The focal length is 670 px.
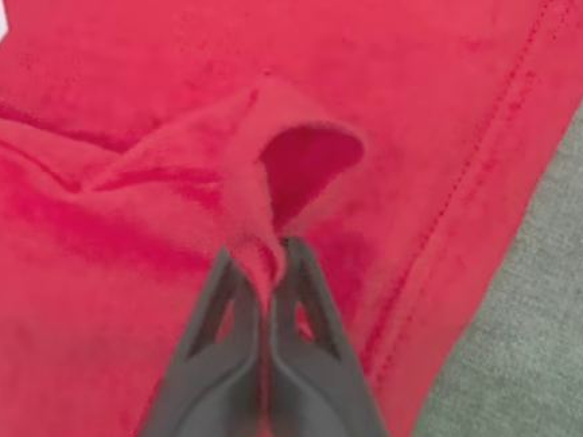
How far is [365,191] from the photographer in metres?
0.154

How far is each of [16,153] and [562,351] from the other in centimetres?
12.5

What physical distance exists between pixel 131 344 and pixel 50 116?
67mm

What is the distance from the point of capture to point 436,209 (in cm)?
15.3

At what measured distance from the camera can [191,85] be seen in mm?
166

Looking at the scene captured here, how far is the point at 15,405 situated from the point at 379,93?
10.7 centimetres

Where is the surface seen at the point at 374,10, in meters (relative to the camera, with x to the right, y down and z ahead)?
(0.022, -0.054, 0.171)

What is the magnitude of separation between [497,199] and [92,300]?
0.091 m

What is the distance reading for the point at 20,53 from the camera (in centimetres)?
17.3

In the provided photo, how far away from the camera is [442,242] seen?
0.496 ft

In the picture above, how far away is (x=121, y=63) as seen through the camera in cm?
17.0

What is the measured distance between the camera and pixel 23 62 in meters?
0.173

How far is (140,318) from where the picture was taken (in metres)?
0.136

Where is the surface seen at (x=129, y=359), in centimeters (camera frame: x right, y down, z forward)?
(-3.2, 2.8, 13.5)

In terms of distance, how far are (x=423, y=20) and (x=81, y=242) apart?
3.93 inches

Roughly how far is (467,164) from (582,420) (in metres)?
0.057

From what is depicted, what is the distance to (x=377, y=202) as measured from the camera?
153mm

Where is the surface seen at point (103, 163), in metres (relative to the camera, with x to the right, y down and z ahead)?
(-0.041, -0.012, 0.142)
